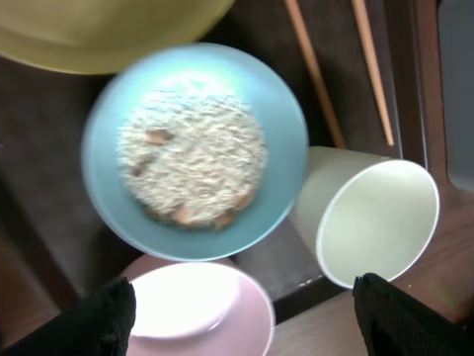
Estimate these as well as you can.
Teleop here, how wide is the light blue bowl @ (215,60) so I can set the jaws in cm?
That'd be about 11.9 cm.
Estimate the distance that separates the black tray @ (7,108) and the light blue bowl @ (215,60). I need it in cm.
I'd say 12.1 cm.
